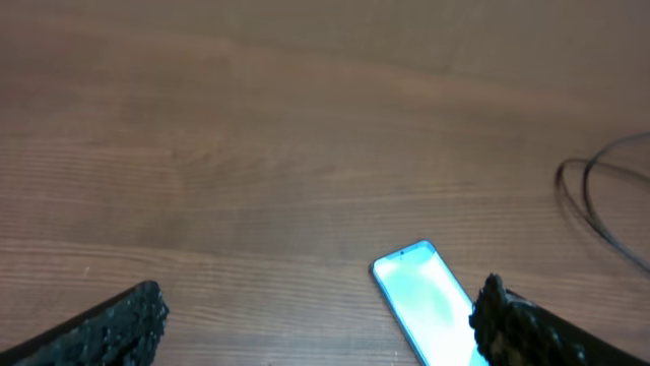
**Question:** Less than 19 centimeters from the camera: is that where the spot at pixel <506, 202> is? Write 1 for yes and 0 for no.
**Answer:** 0

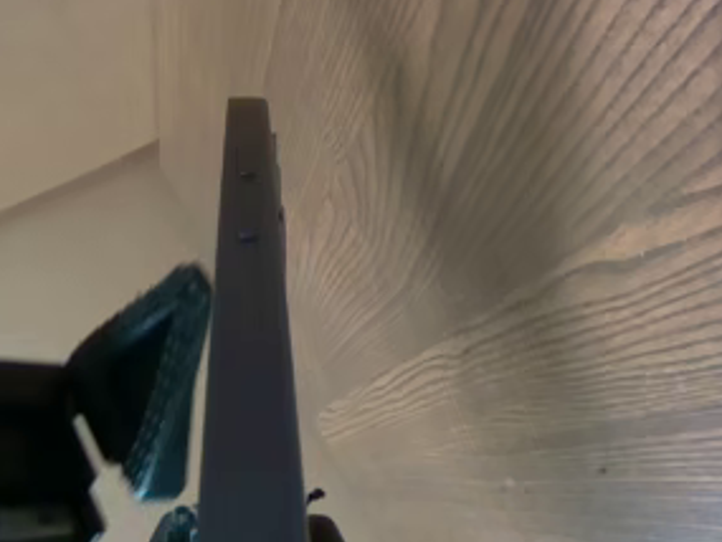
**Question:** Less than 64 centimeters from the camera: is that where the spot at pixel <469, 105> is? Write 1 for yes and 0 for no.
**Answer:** 1

